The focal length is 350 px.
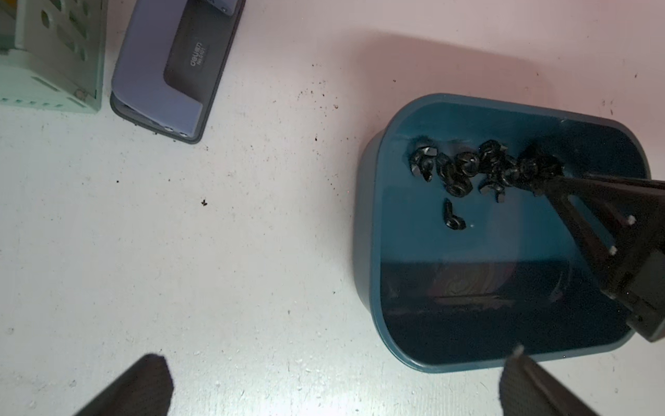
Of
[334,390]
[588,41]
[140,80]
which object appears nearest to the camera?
[140,80]

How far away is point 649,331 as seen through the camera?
19.9cm

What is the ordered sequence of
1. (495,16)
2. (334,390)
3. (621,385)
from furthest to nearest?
(621,385), (495,16), (334,390)

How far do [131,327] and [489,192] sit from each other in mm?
292

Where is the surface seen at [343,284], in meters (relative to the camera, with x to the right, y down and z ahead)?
(0.008, 0.054, 0.274)

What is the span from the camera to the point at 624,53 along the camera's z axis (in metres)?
0.363

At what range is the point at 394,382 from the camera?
29.1 cm

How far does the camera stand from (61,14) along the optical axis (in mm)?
160

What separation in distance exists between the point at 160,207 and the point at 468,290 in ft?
0.826

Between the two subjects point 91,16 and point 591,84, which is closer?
point 91,16

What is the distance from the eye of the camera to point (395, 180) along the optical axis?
28.3cm

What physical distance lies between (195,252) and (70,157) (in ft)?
0.307

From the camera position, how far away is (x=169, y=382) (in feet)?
0.383

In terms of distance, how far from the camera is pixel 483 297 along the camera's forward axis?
313 mm

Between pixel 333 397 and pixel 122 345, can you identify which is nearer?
pixel 122 345

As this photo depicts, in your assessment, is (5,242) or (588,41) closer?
(5,242)

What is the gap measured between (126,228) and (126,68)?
0.098 meters

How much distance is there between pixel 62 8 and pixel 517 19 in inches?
13.83

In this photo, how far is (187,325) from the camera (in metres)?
0.241

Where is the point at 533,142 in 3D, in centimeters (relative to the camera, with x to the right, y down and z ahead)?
(17.7, -5.5, 30.5)

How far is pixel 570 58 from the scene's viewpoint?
1.113 feet

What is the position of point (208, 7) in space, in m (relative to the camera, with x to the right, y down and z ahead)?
(-0.083, -0.125, 0.224)

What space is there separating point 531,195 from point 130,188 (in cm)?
33.0
